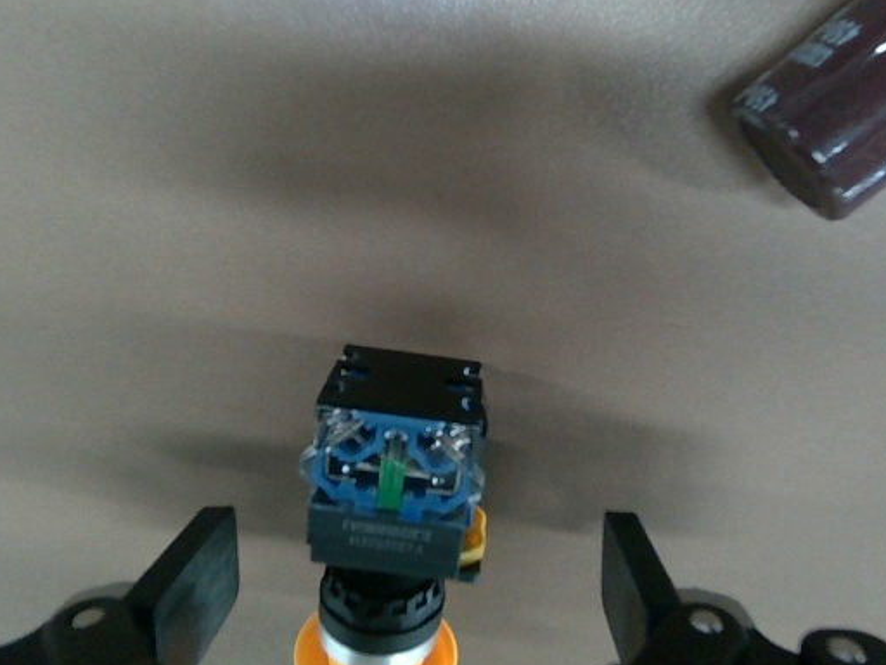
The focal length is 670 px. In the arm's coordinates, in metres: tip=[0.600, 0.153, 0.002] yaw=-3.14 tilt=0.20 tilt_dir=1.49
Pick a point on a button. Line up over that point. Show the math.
Button: at (391, 549)
Spot straight below the gripper: (425, 530)
Error right in the image ≈ -0.005 m
Error up in the image ≈ 0.013 m, ignoring height (the point only appears below the landing spot because of the viewpoint)
Image right, in the arm's axes = (cos(yaw), sin(yaw)) = (cos(-3.14), sin(-3.14)) = (-1.000, -0.002)
Image up, in the arm's axes = (-sin(yaw), cos(yaw)) = (0.002, -1.000)
Move = error right * image right + error up * image up = -0.005 * (-1.000, -0.002) + 0.013 * (0.002, -1.000) = (0.005, -0.013) m
Target = tip + move = (0.600, 0.153) + (0.005, -0.013) = (0.605, 0.140) m
Length of the move = sqrt(0.005^2 + (-0.013)^2) = 0.014 m
Lined up to begin with (within 0.02 m)? 0.014 < 0.02, so yes
